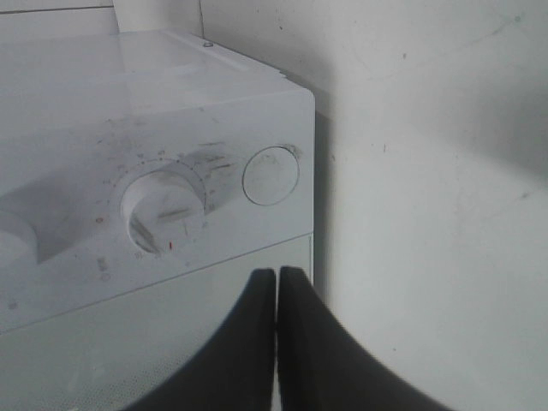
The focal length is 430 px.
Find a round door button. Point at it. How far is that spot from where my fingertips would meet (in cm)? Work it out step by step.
Where the fingertips would meet: pixel (274, 300), depth ≈ 12.0 cm
Round door button: pixel (271, 175), depth ≈ 23.8 cm
Ahead = object depth − fingertip depth = 23.8 − 12.0 = 11.8 cm
Right of the fingertips ≈ -0.2 cm
Down from the fingertips ≈ -3.9 cm
Straight-line distance = √(ahead² + right² + down²) = √(11.8² + (-0.2)² + (-3.9)²) = 12.4 cm
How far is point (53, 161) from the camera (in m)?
0.185
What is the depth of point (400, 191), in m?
0.211
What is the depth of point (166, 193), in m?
0.197
